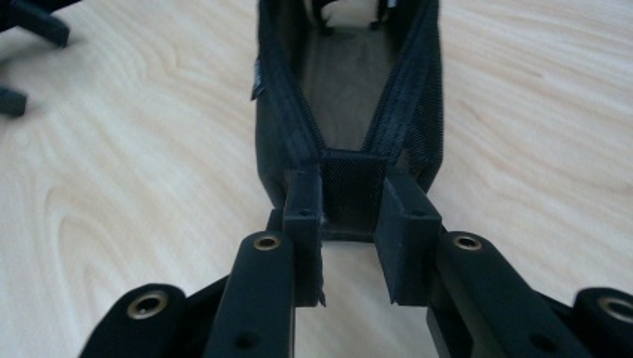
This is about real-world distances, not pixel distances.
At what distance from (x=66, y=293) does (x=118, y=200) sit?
53mm

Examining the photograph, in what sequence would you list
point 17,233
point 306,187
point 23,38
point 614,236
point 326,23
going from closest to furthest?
point 306,187 → point 614,236 → point 17,233 → point 326,23 → point 23,38

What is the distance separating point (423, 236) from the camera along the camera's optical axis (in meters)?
0.075

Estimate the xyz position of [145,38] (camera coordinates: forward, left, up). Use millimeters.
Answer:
(293, 155, 128)

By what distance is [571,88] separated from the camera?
8.23 inches

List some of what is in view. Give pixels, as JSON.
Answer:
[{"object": "pouch", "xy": [351, 112]}]

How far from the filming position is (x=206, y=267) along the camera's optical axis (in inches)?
6.21

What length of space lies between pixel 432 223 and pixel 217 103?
19.4 cm

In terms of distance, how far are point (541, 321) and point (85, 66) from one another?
0.342 m

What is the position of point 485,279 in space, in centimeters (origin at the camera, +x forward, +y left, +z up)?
(6.0, -3.2, -1.9)

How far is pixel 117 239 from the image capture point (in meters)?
0.171

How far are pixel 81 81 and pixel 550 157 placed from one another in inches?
13.29

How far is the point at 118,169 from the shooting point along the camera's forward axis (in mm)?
201

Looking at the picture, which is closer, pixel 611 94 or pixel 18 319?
pixel 18 319

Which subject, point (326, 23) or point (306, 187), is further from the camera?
point (326, 23)

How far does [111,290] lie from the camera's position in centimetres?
15.5

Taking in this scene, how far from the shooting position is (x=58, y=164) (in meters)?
0.208

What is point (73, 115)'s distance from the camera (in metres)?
0.236
